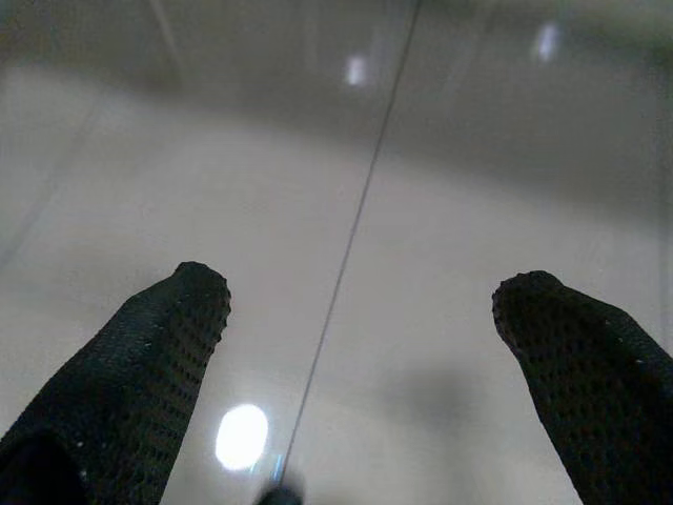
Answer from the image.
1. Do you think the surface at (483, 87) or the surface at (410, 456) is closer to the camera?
surface at (410, 456)
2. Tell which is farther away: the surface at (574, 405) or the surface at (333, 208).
surface at (333, 208)
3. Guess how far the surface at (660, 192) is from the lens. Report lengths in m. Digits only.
0.825
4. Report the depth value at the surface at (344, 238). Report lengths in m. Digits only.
0.749
